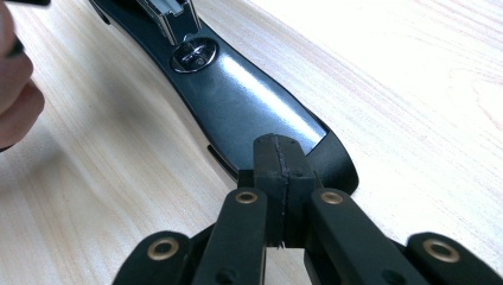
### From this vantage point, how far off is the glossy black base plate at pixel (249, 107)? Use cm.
~12.6 cm

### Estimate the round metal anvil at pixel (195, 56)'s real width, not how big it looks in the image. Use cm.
~2.4 cm

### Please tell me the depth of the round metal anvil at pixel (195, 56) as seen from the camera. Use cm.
~14.2 cm

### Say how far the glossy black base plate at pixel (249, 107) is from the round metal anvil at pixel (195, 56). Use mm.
~46 mm

